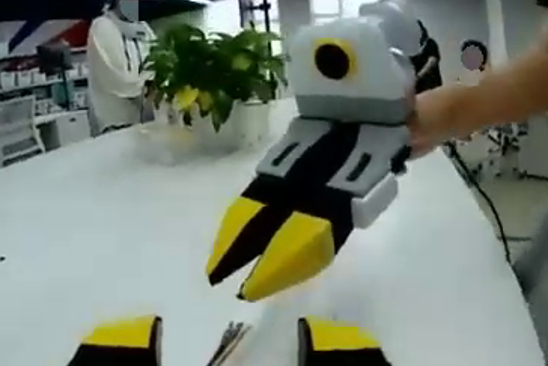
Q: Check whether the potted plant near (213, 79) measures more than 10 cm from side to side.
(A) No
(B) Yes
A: (B) Yes
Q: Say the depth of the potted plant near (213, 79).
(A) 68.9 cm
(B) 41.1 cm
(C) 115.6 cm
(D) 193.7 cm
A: (A) 68.9 cm
